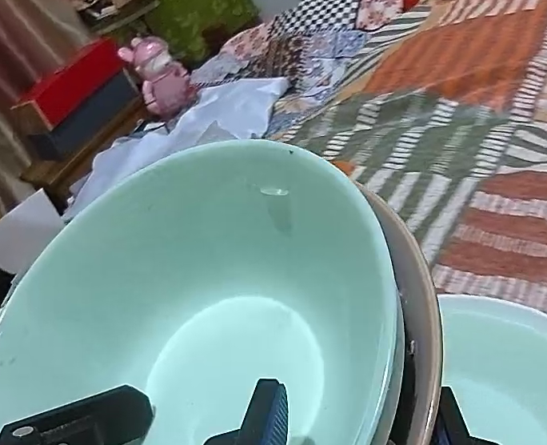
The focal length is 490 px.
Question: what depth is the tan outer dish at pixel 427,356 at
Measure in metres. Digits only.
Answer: 0.094

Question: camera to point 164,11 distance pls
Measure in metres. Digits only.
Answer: 1.507

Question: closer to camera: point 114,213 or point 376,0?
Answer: point 114,213

